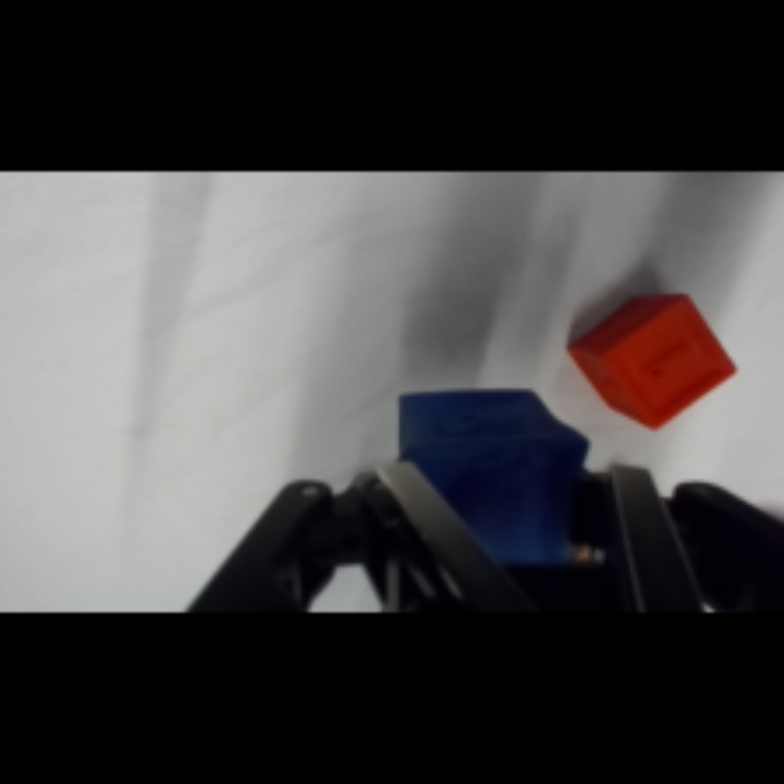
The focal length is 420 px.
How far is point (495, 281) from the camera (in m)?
0.275
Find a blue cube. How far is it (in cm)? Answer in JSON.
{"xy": [488, 474], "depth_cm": 12.7}
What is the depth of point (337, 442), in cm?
29.9
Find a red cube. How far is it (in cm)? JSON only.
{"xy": [652, 358], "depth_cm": 23.5}
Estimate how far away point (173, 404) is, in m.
0.295
